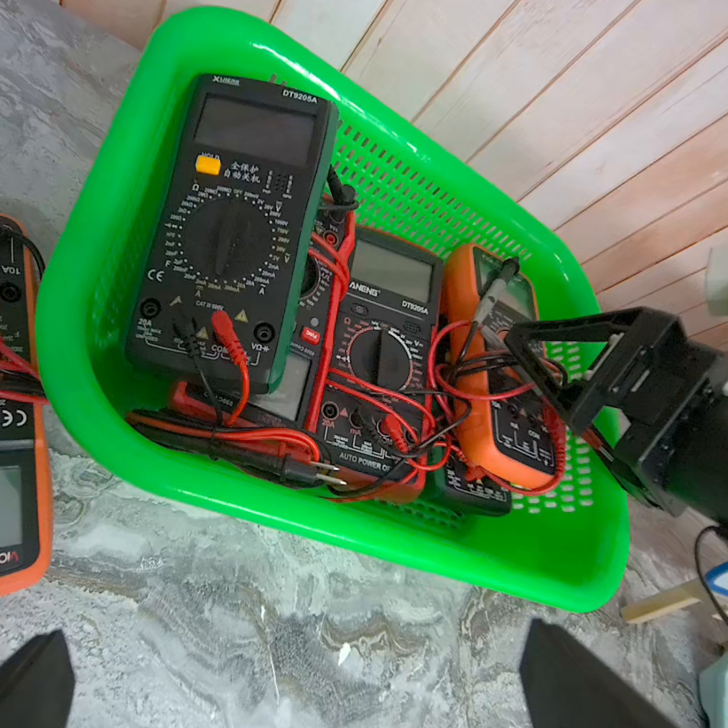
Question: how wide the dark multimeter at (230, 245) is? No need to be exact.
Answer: 3 in

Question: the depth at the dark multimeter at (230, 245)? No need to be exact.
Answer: 9 in

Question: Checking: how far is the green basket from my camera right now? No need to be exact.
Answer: 13 in

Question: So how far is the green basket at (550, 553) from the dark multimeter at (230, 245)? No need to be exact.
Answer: 11 in

